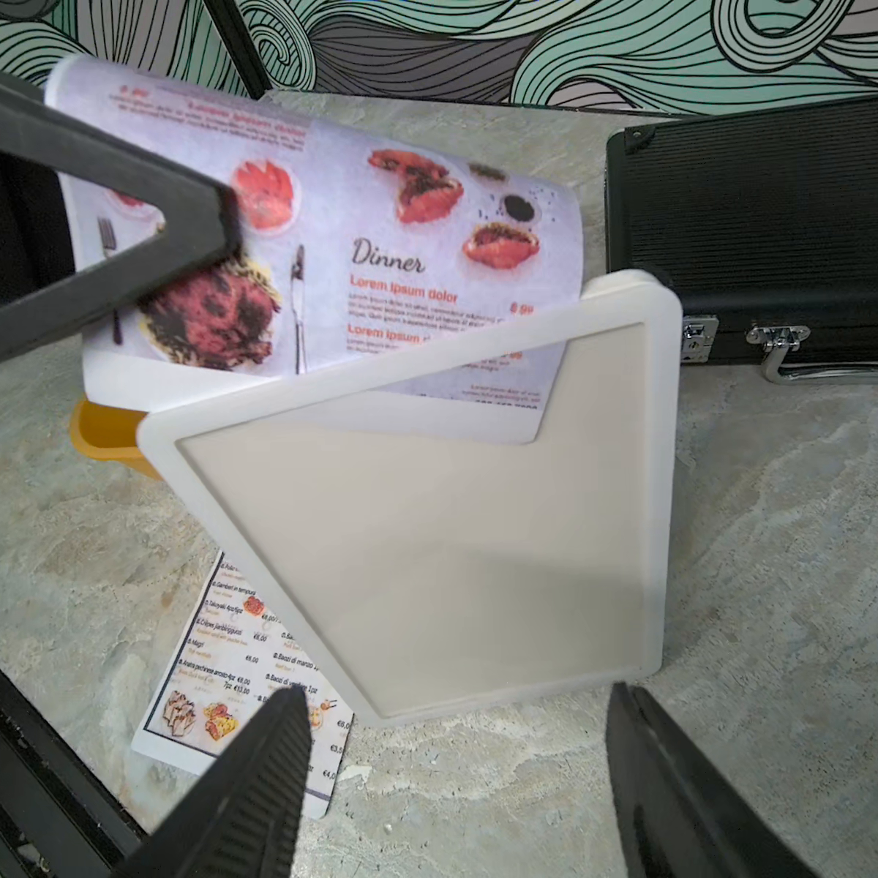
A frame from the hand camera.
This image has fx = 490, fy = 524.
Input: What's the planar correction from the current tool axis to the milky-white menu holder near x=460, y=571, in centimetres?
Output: right: 0.5 centimetres / down: 4.7 centimetres
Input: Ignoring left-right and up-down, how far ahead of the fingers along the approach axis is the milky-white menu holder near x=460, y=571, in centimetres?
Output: 9.3 centimetres
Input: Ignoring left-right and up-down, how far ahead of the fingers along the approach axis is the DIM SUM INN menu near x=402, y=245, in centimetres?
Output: 7.6 centimetres
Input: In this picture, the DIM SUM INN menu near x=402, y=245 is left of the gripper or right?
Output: left
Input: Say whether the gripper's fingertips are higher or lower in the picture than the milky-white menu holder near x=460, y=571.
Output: lower
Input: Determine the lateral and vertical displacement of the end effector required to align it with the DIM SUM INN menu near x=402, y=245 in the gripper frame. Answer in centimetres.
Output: left: 1.2 centimetres / up: 7.1 centimetres
